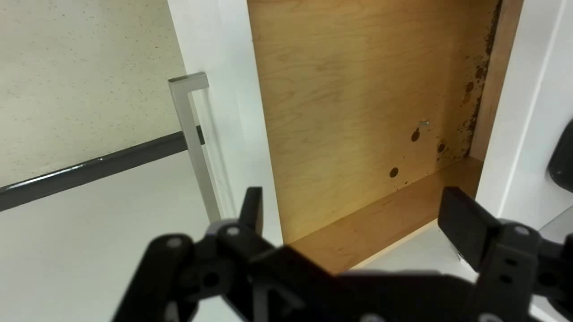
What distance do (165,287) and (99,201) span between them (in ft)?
3.10

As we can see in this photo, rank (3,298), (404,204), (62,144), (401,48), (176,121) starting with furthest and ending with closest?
(176,121), (62,144), (3,298), (404,204), (401,48)

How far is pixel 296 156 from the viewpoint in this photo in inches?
17.60

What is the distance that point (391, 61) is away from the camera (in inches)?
18.02

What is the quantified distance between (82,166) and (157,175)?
0.26 metres

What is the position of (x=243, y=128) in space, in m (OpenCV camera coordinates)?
(-0.034, -0.026, 0.247)

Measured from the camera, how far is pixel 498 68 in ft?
1.85

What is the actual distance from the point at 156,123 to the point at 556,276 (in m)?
1.15

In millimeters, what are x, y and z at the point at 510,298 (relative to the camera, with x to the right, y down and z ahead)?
(51, 32, 76)

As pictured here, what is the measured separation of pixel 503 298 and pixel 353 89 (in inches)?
15.51

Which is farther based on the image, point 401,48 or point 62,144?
point 62,144

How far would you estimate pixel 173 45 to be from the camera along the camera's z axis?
1.02 m

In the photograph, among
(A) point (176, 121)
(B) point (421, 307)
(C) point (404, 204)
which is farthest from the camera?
(A) point (176, 121)

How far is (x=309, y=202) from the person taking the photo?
49.9cm

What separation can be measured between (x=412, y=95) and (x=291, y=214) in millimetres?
261

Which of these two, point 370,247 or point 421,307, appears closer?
point 421,307

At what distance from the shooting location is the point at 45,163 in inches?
39.19

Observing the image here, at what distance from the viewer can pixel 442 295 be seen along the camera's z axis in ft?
0.29

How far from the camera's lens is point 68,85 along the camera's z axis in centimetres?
93.6

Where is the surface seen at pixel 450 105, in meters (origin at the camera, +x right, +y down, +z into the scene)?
(0.280, -0.098, 0.569)

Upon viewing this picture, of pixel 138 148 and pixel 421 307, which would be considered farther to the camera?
pixel 138 148

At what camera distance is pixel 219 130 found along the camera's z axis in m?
0.31

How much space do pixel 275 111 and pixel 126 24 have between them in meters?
0.78
